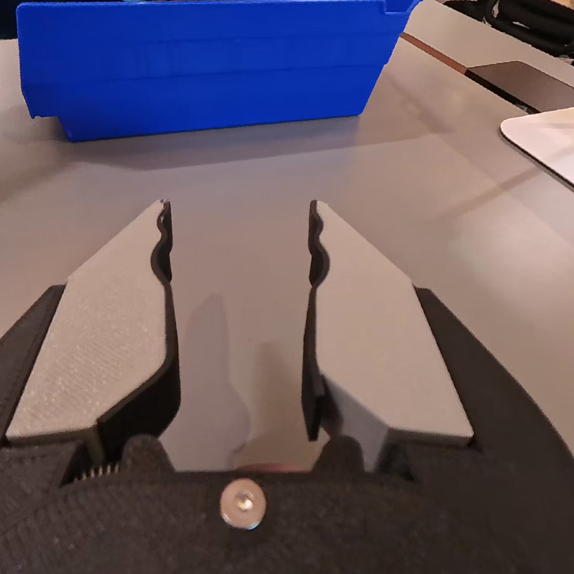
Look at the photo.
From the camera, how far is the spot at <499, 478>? ~0.065 metres
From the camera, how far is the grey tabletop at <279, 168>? ~0.295 metres
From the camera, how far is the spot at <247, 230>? ~0.251 metres
